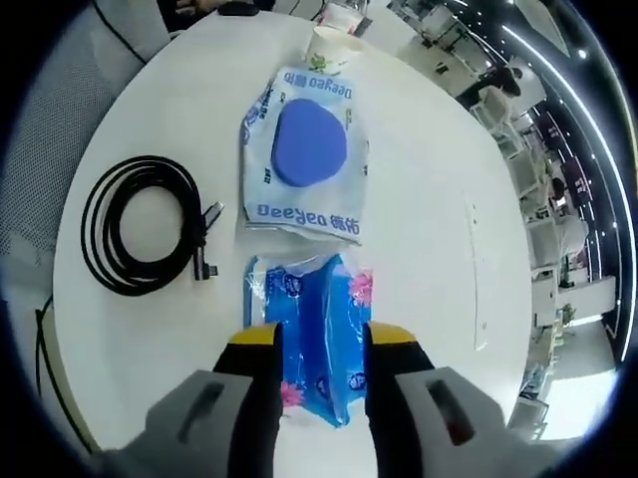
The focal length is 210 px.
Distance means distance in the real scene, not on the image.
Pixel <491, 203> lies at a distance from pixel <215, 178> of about 56.5cm.
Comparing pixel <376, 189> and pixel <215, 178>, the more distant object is pixel <376, 189>.
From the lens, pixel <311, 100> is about 21.0cm away.
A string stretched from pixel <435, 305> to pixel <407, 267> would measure 7.0cm.
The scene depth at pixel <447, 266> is 25.4cm.
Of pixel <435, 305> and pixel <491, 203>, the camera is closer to pixel <435, 305>.
